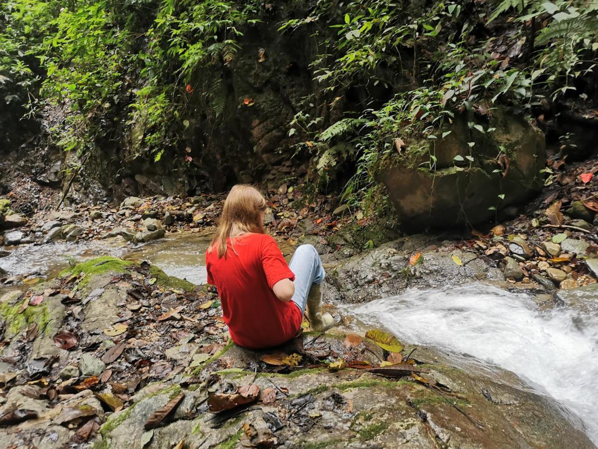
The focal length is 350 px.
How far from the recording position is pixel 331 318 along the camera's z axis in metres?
3.42

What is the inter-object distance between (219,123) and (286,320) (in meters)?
7.75

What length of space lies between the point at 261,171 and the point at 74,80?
751 cm

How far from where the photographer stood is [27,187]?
47.1 ft

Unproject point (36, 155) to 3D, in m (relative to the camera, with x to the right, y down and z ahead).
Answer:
(-11.12, -2.93, 14.80)

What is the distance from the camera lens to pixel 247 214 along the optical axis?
2350 mm

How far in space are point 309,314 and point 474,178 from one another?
104 inches

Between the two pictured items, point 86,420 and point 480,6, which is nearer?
point 86,420

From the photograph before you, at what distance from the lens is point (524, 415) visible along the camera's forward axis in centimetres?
188

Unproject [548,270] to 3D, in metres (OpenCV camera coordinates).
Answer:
(2.65, 0.49, 3.71)

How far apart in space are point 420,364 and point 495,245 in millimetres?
2429

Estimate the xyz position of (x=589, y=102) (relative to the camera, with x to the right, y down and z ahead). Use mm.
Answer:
(3689, -1546, 4430)

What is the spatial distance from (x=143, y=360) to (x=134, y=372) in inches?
4.9

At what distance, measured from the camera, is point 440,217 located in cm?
453

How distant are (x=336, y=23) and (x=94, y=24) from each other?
7.51 m

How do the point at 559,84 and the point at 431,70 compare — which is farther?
the point at 431,70

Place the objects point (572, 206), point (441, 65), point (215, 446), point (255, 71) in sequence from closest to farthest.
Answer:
point (215, 446) < point (572, 206) < point (441, 65) < point (255, 71)

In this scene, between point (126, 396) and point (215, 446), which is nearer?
point (215, 446)

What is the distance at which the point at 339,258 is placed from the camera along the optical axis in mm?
5461

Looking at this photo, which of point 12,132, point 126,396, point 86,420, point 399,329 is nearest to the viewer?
point 86,420

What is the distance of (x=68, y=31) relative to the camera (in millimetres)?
10266

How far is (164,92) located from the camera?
9.61m

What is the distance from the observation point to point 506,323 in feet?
10.5
